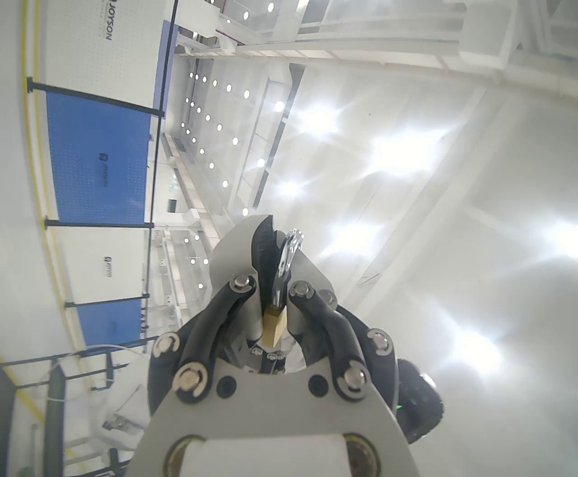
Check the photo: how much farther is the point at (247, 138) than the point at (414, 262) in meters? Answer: 3.85 m.
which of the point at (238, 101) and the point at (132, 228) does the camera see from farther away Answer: The point at (238, 101).
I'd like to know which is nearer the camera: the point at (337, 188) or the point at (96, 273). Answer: The point at (96, 273).
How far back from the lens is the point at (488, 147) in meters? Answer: 2.88 m.
